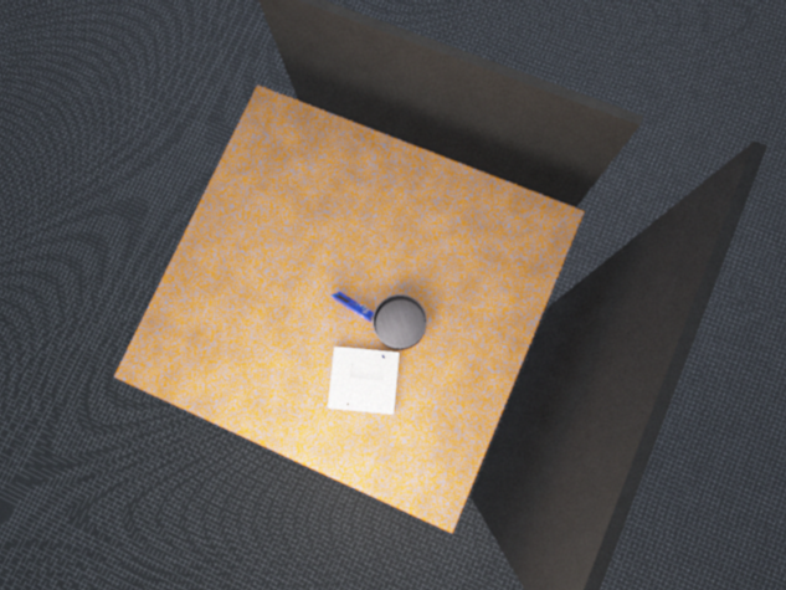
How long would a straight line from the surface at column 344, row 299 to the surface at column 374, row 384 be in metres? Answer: about 0.190 meters
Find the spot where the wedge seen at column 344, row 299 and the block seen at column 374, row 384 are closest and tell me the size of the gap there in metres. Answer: about 0.062 meters
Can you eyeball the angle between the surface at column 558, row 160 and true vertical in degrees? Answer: about 0 deg
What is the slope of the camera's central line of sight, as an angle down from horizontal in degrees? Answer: about 78 deg
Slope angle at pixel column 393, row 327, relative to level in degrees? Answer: about 0 deg
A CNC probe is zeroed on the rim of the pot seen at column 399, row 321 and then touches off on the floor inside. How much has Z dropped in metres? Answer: about 0.044 meters
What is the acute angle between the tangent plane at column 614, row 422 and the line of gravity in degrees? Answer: about 0 deg
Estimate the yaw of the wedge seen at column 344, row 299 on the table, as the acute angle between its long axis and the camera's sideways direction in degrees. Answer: about 33 deg
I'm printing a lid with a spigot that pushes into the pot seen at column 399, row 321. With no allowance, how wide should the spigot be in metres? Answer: about 0.108 meters
